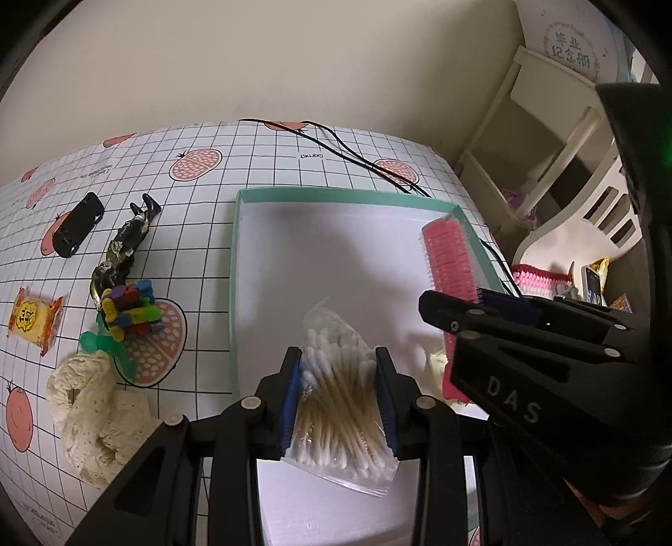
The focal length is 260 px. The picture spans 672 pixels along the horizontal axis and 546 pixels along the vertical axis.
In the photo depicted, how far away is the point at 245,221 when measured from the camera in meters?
0.226

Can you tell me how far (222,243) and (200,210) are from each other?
5.4 centimetres

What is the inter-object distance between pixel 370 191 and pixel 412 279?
0.102 m

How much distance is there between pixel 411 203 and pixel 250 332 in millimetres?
217

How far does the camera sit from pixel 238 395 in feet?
0.504

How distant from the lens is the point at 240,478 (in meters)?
0.045

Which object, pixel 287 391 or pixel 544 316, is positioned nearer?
pixel 287 391

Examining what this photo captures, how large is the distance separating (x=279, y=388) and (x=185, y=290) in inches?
5.89

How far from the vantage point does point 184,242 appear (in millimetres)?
210

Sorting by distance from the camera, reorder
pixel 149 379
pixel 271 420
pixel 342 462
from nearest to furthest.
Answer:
pixel 271 420, pixel 342 462, pixel 149 379

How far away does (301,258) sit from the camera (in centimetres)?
21.6

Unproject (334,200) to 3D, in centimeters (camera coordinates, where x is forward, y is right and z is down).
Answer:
(25.4, 0.0, -8.4)

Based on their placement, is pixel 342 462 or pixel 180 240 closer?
pixel 342 462

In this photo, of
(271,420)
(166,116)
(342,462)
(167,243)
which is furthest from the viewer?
(166,116)

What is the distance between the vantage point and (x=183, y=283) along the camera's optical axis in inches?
7.53

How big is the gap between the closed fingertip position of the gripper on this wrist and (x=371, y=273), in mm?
106

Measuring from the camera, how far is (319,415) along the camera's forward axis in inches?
4.22

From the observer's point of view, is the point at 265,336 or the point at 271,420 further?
the point at 265,336

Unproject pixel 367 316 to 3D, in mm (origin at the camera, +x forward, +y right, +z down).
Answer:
(201, 26, 27)

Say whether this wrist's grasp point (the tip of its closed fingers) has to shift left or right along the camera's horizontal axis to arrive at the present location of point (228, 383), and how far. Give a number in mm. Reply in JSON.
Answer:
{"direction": "left", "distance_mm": 76}

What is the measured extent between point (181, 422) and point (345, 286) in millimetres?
164

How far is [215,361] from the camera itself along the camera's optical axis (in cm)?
17.0

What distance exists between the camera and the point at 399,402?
7.6 centimetres

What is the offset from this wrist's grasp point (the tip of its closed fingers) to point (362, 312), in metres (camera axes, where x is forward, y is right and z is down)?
(0.072, 0.023, -0.011)

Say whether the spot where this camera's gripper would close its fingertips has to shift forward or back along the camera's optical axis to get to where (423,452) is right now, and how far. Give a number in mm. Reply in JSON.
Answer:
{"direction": "back", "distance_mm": 72}

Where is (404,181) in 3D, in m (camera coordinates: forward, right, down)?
(0.332, 0.098, -0.141)

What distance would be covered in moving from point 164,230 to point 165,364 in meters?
0.130
